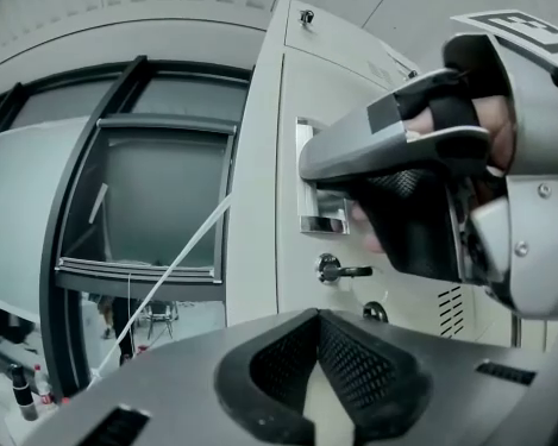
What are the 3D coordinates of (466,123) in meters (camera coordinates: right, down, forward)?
(0.091, -0.052, 0.052)

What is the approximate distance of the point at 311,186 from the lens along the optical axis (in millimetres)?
143

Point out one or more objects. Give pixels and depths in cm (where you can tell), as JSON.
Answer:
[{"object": "dark-framed glass partition", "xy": [133, 206]}, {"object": "handle", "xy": [320, 224], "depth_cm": 13.3}, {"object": "key lock", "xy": [336, 269], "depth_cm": 11.9}]

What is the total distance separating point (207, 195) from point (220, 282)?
1.430 feet

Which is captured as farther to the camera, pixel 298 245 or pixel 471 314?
pixel 471 314

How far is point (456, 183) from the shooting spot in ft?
0.28

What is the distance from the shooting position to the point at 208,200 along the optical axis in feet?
2.96

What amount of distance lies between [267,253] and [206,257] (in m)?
0.73

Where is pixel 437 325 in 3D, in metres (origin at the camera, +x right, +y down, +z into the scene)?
(0.166, 0.114, 0.132)

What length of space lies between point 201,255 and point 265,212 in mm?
734

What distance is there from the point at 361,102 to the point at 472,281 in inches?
9.60

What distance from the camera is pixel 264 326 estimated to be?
6.9cm

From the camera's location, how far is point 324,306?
0.12m

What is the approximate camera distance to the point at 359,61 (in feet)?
0.83

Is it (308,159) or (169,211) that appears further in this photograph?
(169,211)

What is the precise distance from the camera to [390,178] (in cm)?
11.3

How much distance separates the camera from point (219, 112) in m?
1.13

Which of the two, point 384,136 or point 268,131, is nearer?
point 384,136
